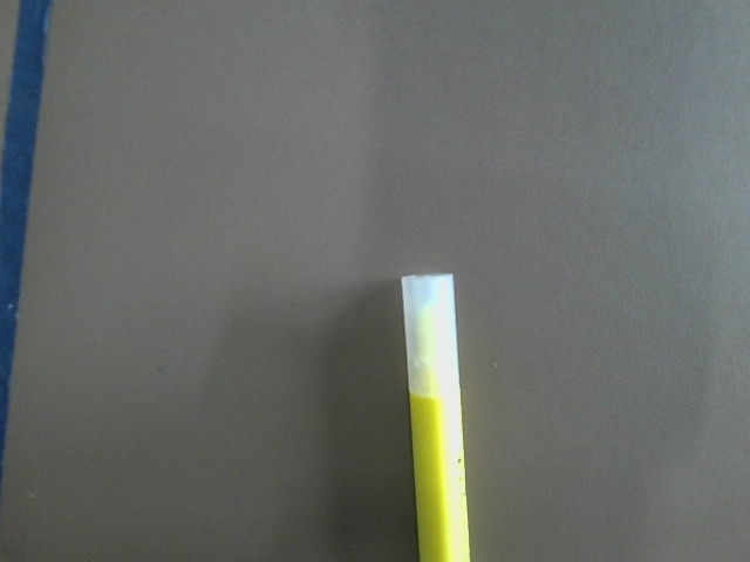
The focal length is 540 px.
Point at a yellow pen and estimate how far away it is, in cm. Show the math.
Position in the image: (428, 293)
Edges: (411, 420), (460, 417)
Size in pixels = √((460 - 411)² + (420 - 417)²) = 49 px
Actual size ≈ 1.5 cm
Distance from the camera = focal length × actual size / size in pixels = 540 × 1.5 / 49 = 16.5 cm
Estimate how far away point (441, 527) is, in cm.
16.2
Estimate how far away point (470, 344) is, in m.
0.17
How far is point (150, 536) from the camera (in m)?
0.17
